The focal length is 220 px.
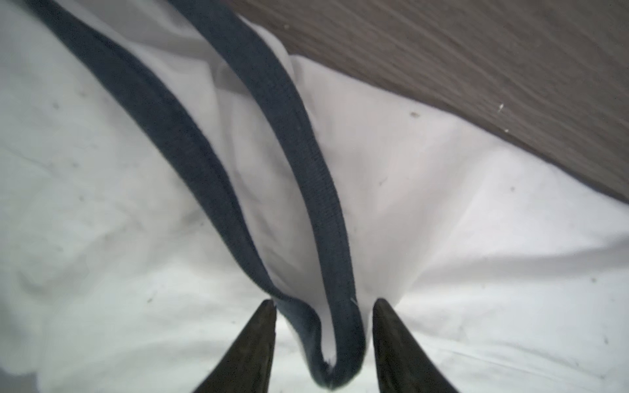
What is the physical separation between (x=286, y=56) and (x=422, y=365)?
116 millimetres

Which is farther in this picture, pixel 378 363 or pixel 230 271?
pixel 230 271

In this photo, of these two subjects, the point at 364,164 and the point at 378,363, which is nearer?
the point at 378,363

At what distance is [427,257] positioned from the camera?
12.0 cm

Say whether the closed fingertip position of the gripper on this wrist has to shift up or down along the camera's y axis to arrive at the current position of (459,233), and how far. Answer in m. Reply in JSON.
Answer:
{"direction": "up", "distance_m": 0.029}

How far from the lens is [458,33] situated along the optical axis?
0.357 feet

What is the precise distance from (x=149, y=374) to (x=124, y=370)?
0.039 feet

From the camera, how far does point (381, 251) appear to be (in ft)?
0.39

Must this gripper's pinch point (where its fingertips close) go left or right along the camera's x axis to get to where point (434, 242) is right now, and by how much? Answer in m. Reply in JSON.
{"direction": "right", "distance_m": 0.063}

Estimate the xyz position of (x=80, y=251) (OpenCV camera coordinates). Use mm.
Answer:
(-106, 26, 98)

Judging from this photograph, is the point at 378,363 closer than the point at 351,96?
Yes

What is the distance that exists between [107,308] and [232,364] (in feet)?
0.29

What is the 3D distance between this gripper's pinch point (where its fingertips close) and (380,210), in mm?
57

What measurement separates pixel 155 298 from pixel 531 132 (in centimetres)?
21.1

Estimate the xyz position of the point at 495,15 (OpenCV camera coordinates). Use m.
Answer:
(0.088, -0.082, 0.110)

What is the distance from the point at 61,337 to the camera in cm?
10.4

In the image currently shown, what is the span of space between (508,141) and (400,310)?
10.5 cm

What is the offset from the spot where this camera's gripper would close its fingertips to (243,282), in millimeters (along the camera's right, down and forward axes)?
(-38, -6, 20)

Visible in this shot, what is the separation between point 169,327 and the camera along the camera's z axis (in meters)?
0.11

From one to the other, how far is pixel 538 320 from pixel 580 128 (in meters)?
0.11

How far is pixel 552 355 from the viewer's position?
0.14 m

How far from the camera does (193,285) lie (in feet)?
0.36

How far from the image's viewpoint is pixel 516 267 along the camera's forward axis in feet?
0.42

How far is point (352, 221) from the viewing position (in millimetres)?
115

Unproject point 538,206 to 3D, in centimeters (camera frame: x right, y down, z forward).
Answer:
(12.4, 0.9, 12.4)
